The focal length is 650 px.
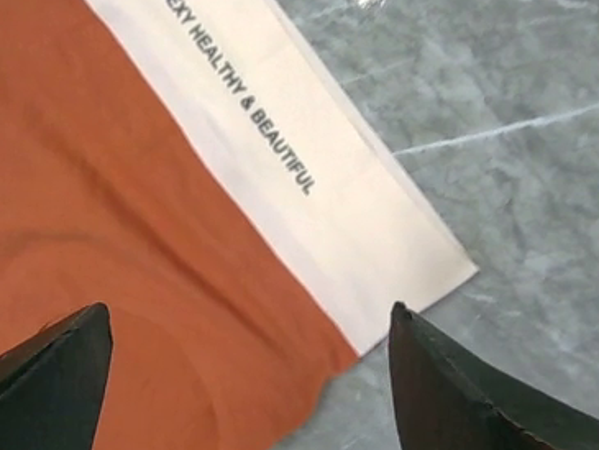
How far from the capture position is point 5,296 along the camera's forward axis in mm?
356

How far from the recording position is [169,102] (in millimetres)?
331

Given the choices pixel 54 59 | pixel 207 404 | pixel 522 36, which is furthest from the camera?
pixel 207 404

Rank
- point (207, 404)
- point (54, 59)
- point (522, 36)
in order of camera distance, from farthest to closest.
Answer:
point (207, 404), point (54, 59), point (522, 36)

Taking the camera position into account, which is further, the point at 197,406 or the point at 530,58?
the point at 197,406

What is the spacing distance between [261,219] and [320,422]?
0.118 meters

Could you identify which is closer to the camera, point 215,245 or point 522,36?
point 522,36

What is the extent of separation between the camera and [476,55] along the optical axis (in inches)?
12.38

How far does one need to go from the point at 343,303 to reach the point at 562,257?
0.364 feet

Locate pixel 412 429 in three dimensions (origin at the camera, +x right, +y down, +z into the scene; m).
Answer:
(0.021, 0.039, 0.123)

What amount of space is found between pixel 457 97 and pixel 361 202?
0.225 feet

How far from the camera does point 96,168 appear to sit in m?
0.339

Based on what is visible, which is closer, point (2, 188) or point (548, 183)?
point (548, 183)

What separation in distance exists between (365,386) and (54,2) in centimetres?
26.0

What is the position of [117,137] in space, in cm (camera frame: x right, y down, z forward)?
(-9.6, -4.6, 33.6)

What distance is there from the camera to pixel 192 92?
32.9cm

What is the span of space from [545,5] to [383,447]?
9.41 inches

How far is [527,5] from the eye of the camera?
1.012ft

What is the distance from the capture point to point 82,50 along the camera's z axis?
33.1 centimetres

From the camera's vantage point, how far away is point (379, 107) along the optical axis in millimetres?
323

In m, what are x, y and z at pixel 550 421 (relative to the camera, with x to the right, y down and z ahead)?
(0.032, 0.025, 0.084)

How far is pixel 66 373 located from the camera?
116 millimetres

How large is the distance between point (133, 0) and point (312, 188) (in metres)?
0.131
